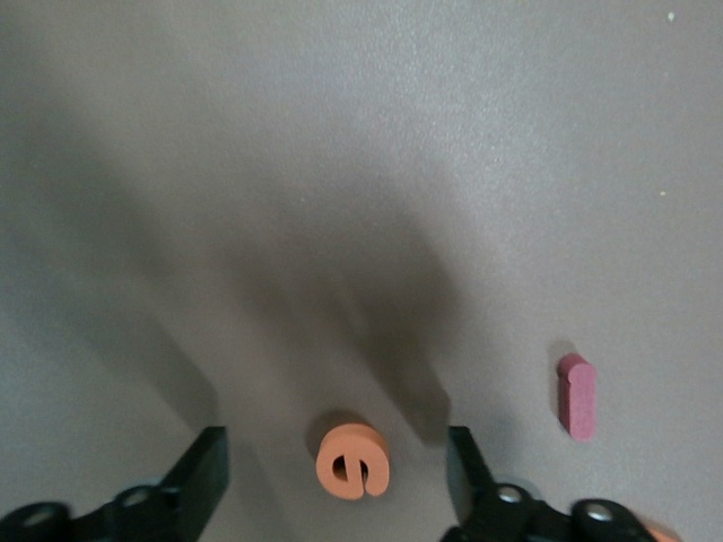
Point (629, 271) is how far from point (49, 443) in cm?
21.1cm

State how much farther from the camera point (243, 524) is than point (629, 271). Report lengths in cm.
2.4cm

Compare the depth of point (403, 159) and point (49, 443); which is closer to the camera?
point (403, 159)

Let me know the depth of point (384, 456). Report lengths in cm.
14.7cm

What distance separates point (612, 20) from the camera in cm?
12.5cm

